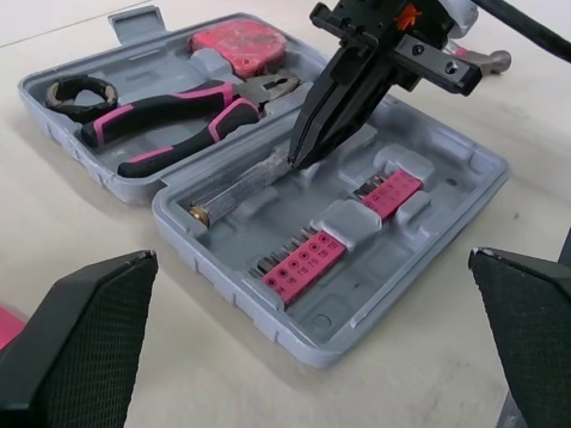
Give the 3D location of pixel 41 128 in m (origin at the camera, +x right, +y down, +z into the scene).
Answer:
(-0.149, -0.052, 0.285)

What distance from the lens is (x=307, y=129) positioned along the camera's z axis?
0.852 feet

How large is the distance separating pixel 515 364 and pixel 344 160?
21.1 centimetres

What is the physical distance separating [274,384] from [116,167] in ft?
0.47

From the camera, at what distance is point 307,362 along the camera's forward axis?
0.19 metres

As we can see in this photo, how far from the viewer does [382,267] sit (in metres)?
0.24

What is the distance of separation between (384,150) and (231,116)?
0.315 ft

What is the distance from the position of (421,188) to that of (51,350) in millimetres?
244

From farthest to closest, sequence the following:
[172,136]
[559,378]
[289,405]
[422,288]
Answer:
[172,136]
[422,288]
[289,405]
[559,378]

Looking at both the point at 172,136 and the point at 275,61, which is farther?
the point at 275,61

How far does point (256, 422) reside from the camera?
0.598ft

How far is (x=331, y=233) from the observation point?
0.23 metres

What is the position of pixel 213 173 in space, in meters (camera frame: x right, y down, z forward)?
(-0.038, -0.021, 0.249)

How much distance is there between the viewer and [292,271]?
0.703 ft

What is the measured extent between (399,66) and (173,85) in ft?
0.49

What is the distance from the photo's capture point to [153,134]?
0.921 ft

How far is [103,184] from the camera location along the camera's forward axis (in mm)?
252

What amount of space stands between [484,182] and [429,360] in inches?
4.86

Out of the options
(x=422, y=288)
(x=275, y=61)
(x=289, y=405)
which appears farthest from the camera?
(x=275, y=61)

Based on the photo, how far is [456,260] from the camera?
0.26 metres

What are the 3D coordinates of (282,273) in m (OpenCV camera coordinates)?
(-0.001, 0.027, 0.213)

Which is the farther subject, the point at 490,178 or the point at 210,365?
the point at 490,178

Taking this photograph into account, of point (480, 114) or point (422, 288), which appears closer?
point (422, 288)
